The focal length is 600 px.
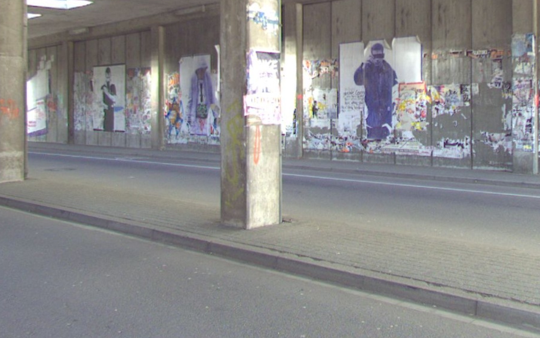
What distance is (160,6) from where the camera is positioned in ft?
65.7

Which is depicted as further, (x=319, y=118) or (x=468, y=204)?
(x=319, y=118)

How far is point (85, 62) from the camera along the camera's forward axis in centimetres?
2669

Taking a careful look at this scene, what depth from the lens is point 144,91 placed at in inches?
926

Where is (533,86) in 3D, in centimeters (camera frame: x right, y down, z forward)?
(566, -169, 1221)

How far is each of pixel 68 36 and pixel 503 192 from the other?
21868mm

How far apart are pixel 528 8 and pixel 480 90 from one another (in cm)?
213

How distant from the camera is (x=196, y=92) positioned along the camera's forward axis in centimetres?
2115

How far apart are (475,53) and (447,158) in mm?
2540

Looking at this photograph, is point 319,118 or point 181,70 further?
point 181,70

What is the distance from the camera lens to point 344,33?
1617 cm

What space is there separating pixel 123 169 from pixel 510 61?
413 inches

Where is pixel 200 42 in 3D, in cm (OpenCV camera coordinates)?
(-241, -429, 2075)

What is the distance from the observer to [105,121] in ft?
84.6

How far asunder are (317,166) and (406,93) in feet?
10.1

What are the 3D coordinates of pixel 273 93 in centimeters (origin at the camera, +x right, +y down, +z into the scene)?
(5, -85, 687)

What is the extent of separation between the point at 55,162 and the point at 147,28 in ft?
19.7

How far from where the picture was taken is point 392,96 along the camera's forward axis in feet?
49.7

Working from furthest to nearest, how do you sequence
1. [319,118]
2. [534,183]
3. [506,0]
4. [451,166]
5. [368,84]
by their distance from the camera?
[319,118]
[368,84]
[451,166]
[506,0]
[534,183]

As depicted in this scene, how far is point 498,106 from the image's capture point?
1311 centimetres

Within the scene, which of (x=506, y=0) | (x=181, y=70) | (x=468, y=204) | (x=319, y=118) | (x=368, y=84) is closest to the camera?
(x=468, y=204)

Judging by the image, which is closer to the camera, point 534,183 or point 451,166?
point 534,183

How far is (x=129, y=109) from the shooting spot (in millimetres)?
24337
